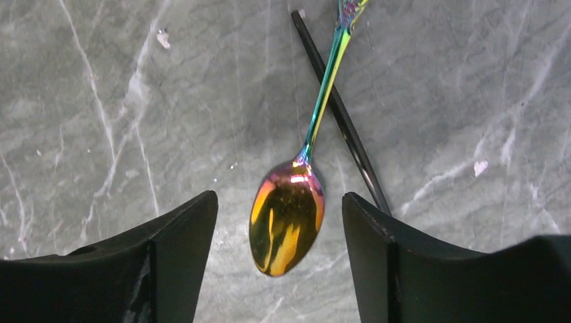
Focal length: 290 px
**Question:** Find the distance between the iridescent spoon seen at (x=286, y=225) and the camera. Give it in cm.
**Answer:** 16.5

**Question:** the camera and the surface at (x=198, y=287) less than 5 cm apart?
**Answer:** No.

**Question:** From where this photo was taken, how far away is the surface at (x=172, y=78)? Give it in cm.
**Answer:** 16.7

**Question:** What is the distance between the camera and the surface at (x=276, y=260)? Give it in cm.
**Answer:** 16.4

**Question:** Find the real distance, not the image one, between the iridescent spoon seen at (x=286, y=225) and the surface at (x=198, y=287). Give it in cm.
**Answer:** 6.0

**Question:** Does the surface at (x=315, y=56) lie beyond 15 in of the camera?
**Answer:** No.

